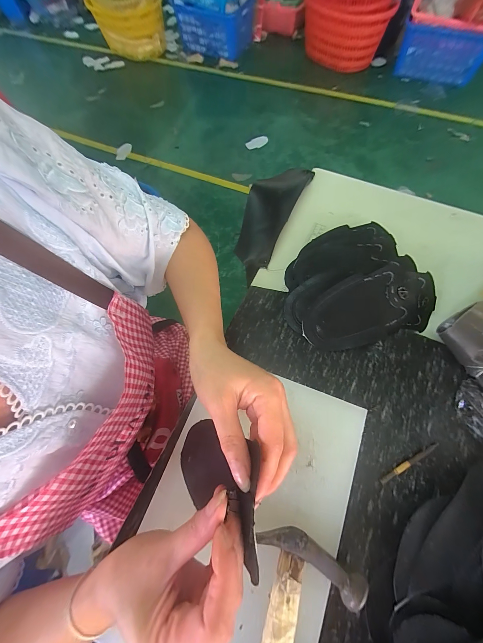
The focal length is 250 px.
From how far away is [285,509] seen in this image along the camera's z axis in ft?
0.886

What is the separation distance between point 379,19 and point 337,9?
33.7cm

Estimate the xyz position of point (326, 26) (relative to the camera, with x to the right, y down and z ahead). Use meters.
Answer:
(0.493, -1.707, 1.470)

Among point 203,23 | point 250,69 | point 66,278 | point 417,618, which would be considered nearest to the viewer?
point 66,278

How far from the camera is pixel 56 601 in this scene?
0.207m

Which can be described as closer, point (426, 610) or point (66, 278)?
point (66, 278)

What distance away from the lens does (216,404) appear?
0.193m

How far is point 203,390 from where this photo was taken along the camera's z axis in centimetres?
20.0

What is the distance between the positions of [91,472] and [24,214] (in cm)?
23.5

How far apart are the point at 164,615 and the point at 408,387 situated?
32.8cm

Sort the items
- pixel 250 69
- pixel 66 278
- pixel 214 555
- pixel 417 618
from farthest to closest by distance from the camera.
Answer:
pixel 250 69
pixel 417 618
pixel 66 278
pixel 214 555

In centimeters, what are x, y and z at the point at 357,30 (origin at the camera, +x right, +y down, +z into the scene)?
(71.9, -180.7, 157.7)

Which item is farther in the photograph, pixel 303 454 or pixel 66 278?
pixel 303 454

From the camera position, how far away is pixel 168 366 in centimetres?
44.4

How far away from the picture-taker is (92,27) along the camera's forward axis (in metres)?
1.804

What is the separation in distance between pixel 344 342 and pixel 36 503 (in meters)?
0.362

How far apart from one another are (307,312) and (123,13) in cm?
211.5

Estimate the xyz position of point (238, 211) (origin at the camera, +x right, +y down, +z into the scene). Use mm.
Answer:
(-14, -595, 1368)

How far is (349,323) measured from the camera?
34.9cm

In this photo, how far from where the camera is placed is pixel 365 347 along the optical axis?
0.348 meters

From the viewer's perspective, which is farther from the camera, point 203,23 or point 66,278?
point 203,23

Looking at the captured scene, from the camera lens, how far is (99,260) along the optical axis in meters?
0.242

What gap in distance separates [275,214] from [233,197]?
1110 mm
